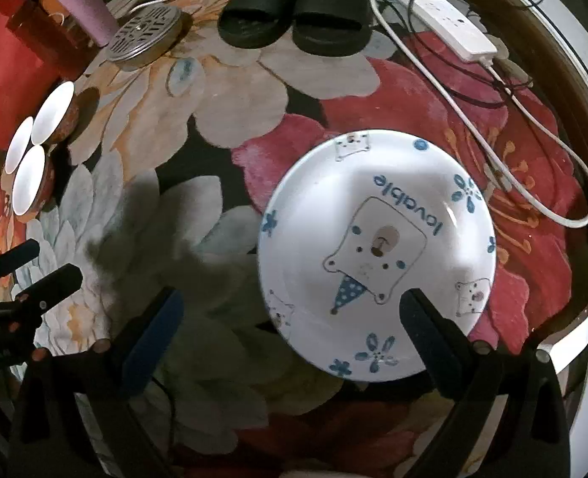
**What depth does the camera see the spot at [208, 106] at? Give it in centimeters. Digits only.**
25.6

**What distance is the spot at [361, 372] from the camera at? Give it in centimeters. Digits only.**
16.9

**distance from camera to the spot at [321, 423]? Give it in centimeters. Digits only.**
20.6

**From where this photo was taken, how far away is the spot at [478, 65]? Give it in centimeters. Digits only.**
24.2

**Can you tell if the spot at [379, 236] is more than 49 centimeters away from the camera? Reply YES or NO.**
NO.

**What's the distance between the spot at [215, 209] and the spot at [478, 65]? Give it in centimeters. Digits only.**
41.1

